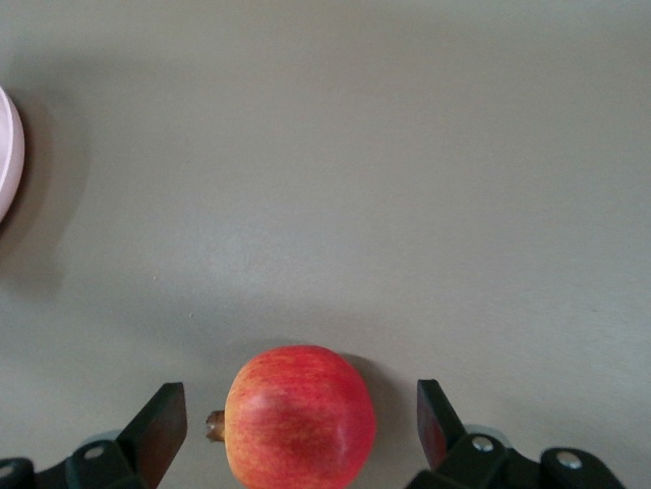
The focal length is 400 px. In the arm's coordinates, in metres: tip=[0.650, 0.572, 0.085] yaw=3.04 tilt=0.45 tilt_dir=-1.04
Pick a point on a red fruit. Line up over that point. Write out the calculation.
Red fruit: pixel (295, 427)
Where the gripper would land: (316, 384)
Gap right in the picture ≈ -0.009 m
Gap up in the picture ≈ -0.018 m
Picture right, in the arm's axes = (cos(yaw), sin(yaw)) = (cos(3.04), sin(3.04)) = (-0.995, 0.101)
Picture up, in the arm's axes = (-sin(yaw), cos(yaw)) = (-0.101, -0.995)
Move = gap right * picture right + gap up * picture up = -0.009 * (-0.995, 0.101) + (-0.018) * (-0.101, -0.995) = (0.011, 0.017) m
New position = tip + move = (0.650, 0.572) + (0.011, 0.017) = (0.661, 0.589) m
Length of the move = sqrt(0.011^2 + 0.017^2) = 0.02025 m
Lined up before the move (within 0.02 m)? 0.02025 >= 0.02, so no
